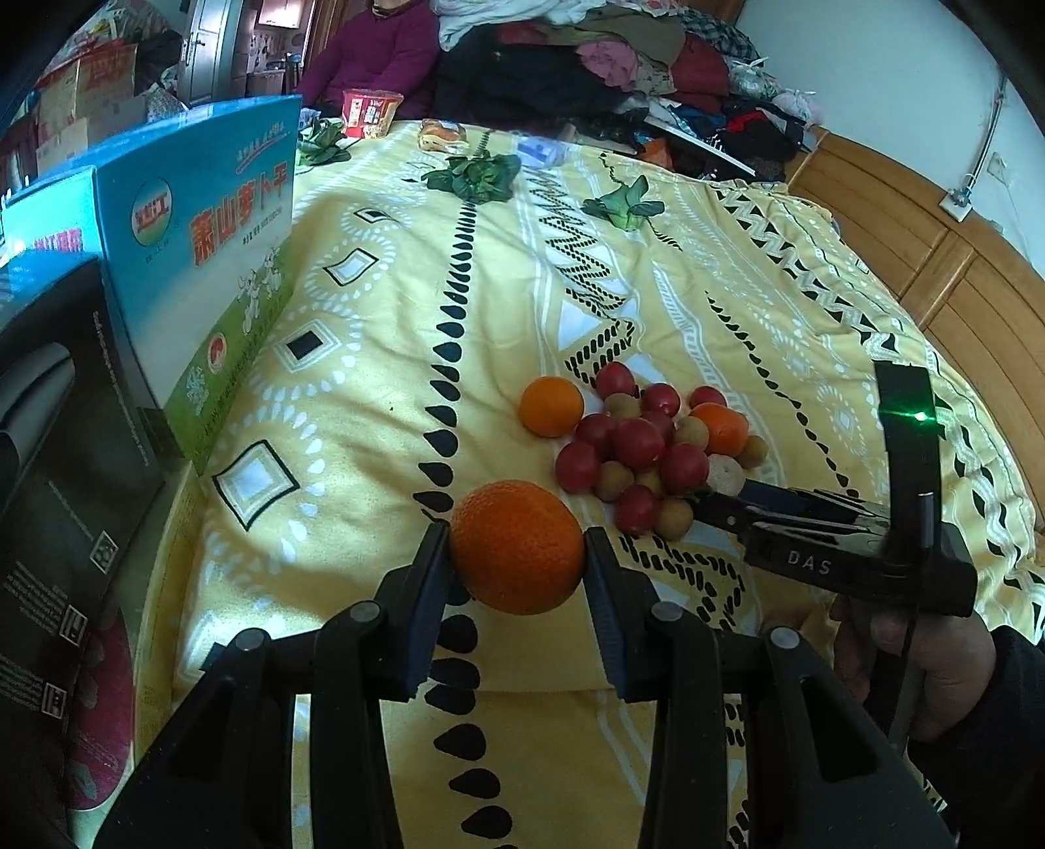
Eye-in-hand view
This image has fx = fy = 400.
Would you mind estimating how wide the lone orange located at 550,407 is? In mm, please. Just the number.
37
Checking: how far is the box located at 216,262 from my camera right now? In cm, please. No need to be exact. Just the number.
13
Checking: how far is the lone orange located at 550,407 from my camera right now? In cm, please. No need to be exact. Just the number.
23
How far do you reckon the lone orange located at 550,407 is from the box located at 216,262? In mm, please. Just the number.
194
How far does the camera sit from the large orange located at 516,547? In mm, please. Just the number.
100
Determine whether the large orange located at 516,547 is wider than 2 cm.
Yes
